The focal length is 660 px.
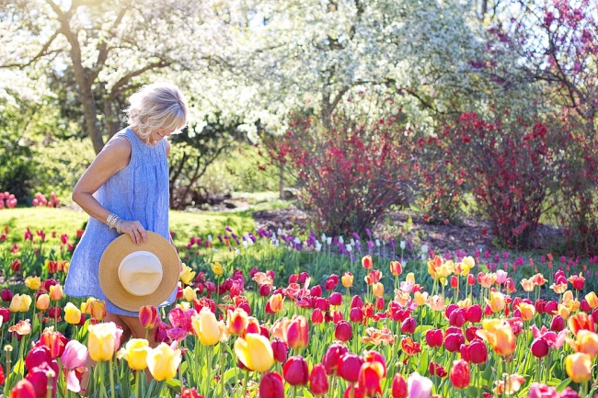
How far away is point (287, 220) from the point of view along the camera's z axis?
10.2 metres

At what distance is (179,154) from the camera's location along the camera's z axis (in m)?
14.8

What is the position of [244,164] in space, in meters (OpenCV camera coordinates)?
(-1.73, -1.08, 20.89)

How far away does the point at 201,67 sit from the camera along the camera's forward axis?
9930mm

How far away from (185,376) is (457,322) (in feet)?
4.03

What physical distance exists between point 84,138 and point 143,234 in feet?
48.8

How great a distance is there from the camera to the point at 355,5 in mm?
13050

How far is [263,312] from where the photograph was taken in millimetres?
3800

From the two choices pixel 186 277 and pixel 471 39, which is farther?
pixel 471 39

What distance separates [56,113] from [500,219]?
11820 mm

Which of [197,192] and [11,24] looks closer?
[11,24]

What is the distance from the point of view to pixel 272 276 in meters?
3.60

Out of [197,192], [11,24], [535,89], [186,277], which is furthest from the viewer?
[197,192]

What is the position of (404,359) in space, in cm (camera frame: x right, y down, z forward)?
(42, 65, 264)

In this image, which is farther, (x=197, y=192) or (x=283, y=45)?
(x=197, y=192)

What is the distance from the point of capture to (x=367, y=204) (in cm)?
790

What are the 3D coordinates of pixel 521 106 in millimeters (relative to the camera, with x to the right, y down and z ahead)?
(3955, -1654, 11645)

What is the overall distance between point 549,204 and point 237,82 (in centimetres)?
522

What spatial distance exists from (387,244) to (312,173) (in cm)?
126

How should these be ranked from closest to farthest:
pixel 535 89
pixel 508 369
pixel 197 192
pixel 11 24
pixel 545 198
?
1. pixel 508 369
2. pixel 545 198
3. pixel 11 24
4. pixel 535 89
5. pixel 197 192

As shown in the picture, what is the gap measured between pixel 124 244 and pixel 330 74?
1028 cm

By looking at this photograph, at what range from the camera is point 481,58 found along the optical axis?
11848 millimetres

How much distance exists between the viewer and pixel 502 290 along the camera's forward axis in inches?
208
